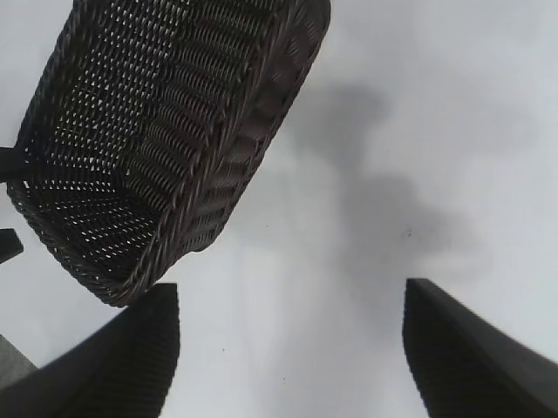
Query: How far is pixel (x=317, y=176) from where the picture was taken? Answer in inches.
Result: The camera is 13.2 in from pixel (x=317, y=176).
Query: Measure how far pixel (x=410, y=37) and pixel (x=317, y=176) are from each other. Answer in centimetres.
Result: That's roughly 11.7 cm.
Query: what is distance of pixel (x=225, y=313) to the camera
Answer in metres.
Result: Roughly 0.356 m.
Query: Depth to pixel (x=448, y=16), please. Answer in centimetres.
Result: Its depth is about 30.8 cm.
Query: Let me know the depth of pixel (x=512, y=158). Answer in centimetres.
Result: 27.6 cm from the camera.
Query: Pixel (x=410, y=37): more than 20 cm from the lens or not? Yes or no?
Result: yes
